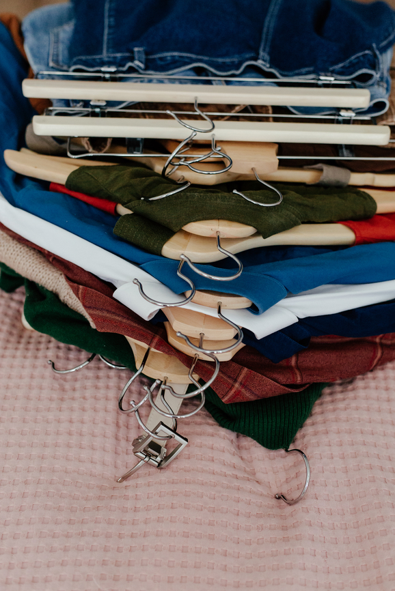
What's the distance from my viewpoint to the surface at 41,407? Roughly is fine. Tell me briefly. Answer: Somewhere near 0.65 metres.
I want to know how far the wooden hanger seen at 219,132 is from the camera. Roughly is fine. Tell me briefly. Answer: 0.66 metres or so.
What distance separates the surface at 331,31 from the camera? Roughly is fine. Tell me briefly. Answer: Close to 0.74 metres.
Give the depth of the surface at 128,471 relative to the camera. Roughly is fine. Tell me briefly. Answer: Around 0.61 metres.
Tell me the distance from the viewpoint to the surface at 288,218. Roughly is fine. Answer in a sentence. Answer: The surface at 288,218 sits about 0.61 metres away.
